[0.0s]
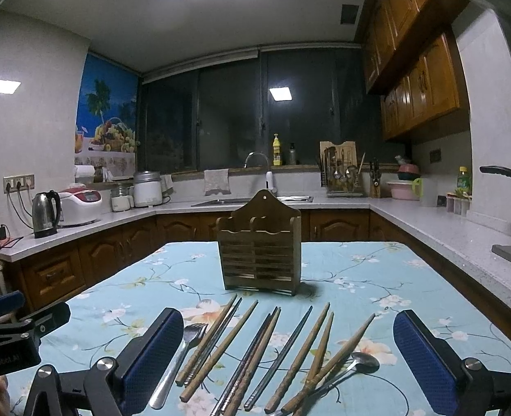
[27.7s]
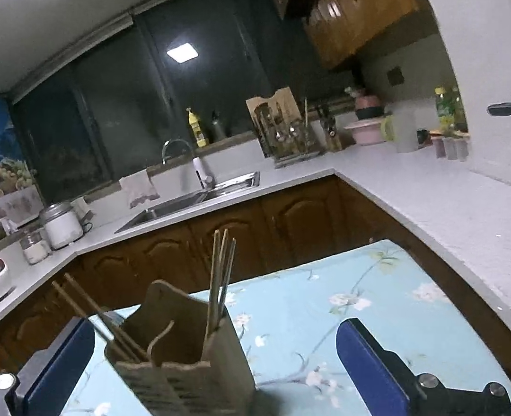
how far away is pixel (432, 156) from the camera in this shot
93.5 centimeters
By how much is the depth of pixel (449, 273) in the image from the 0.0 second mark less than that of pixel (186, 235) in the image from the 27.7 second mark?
93.9 centimeters
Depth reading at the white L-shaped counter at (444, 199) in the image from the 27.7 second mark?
57.7 centimeters
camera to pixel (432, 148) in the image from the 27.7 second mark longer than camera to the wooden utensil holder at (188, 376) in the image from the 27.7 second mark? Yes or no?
yes
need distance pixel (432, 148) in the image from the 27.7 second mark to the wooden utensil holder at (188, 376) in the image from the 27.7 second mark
120.0 centimeters
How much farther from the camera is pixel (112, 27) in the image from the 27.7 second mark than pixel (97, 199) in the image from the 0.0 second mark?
39.4 centimeters
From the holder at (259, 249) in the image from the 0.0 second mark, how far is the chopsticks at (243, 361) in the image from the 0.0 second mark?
21.7 centimeters
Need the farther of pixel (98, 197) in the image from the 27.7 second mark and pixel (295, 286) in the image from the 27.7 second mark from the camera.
pixel (98, 197) in the image from the 27.7 second mark
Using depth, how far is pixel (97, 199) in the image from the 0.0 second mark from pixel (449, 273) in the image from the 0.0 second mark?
166.2 centimeters
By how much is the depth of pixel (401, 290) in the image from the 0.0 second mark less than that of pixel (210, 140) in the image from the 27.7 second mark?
146.2 centimeters
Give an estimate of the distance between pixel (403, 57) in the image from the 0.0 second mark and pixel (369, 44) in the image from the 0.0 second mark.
65.1 centimeters
